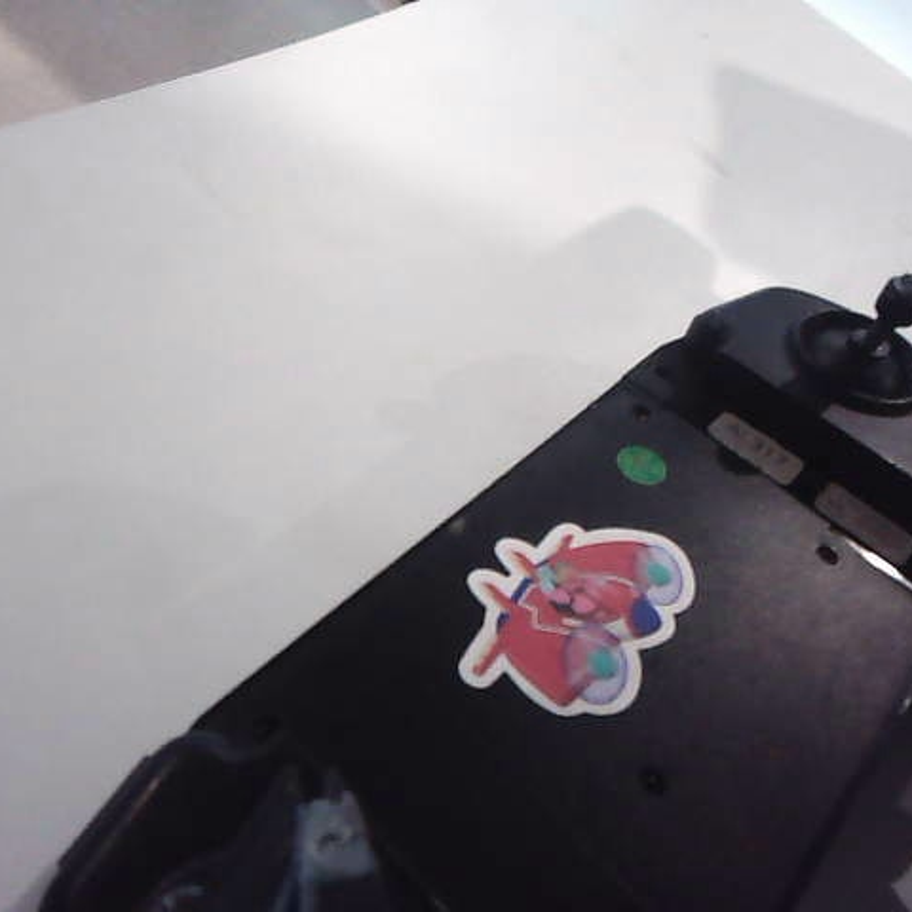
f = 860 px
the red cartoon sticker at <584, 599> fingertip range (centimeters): 7
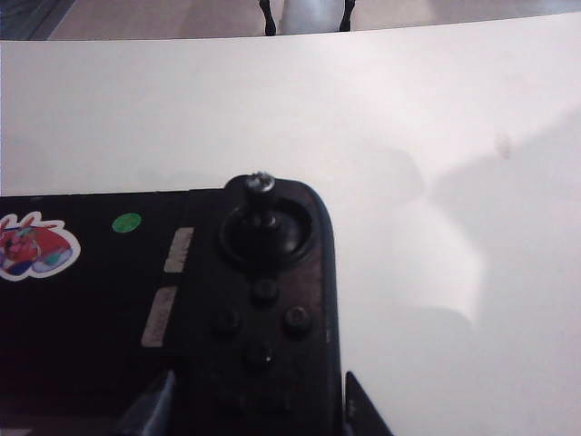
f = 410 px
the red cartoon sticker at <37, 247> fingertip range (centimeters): 10
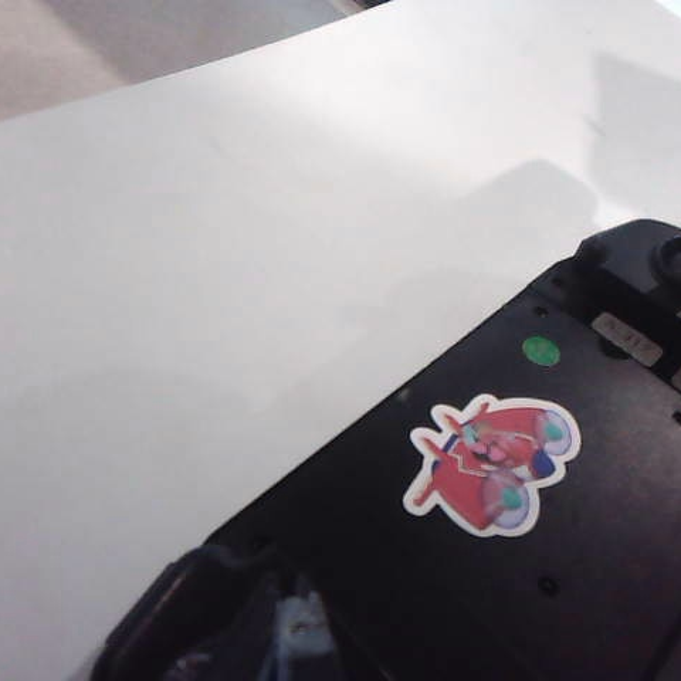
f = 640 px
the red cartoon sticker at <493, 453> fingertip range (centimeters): 7
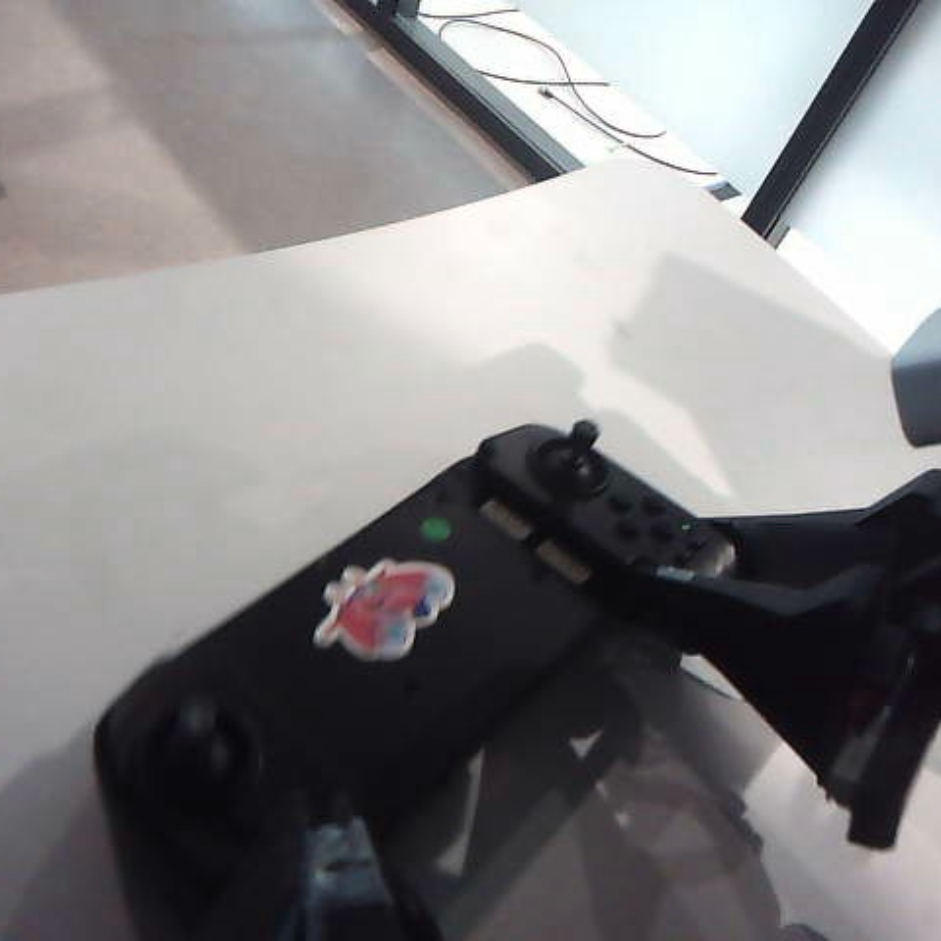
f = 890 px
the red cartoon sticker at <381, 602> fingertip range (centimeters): 19
